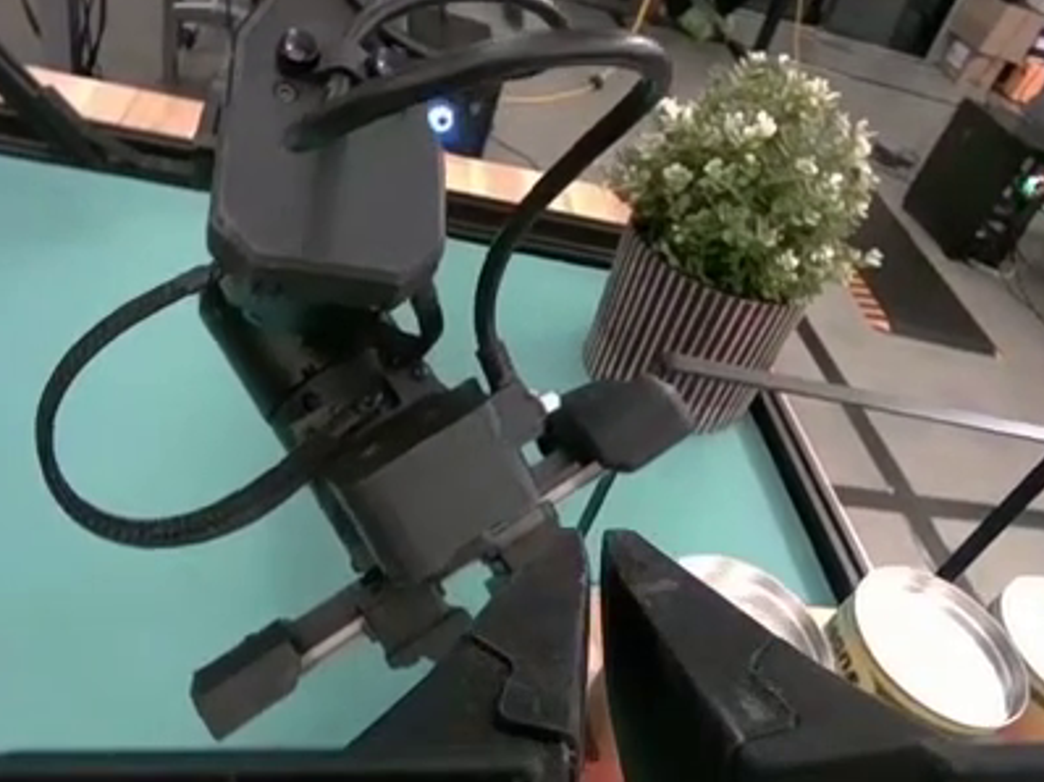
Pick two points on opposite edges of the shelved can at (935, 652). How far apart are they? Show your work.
True span ~ 7.3 cm
Endpoints: (846, 603), (1028, 703)
Span in the image = sqrt((1028 - 846)**2 + (703 - 603)**2) = 208 px
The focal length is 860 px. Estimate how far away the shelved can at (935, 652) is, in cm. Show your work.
Depth = focal length * true span / span in the image = 860 * 7.3 / 208 = 30.2 cm
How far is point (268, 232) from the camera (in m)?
0.212
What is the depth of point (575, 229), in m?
0.733
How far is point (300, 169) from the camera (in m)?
0.219
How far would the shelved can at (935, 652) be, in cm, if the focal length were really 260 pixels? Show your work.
Depth = focal length * true span / span in the image = 260 * 7.3 / 208 = 9.1 cm
